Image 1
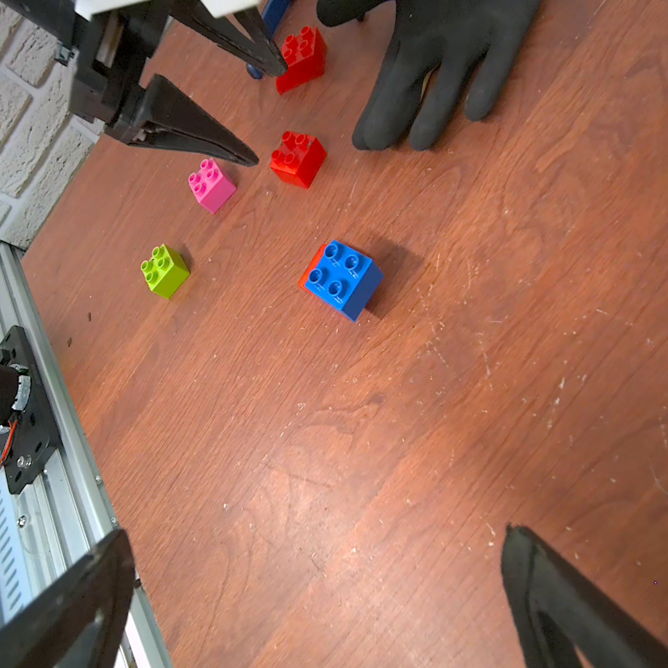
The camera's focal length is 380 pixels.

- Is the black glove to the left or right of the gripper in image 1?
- Right
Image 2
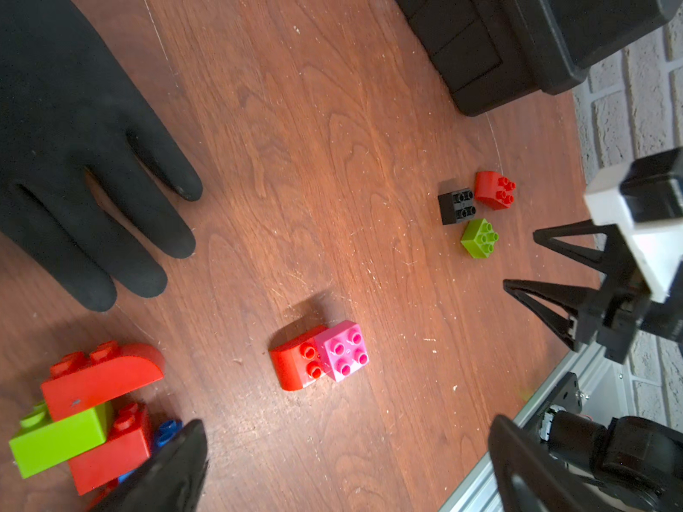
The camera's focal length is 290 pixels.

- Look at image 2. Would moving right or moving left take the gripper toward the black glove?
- Left
